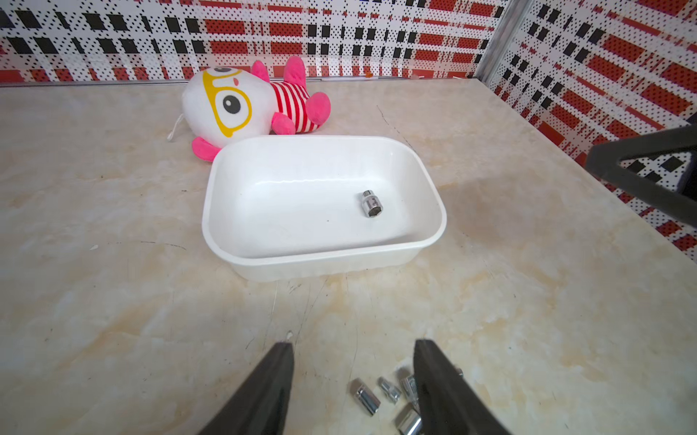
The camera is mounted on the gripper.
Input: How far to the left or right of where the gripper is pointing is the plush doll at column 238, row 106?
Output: Something like 147 mm left.
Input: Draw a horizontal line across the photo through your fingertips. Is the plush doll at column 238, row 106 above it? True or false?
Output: True.
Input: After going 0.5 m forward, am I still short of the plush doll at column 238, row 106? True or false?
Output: false
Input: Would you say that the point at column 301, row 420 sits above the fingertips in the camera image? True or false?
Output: False.
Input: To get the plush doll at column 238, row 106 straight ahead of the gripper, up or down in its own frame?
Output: Shift up.
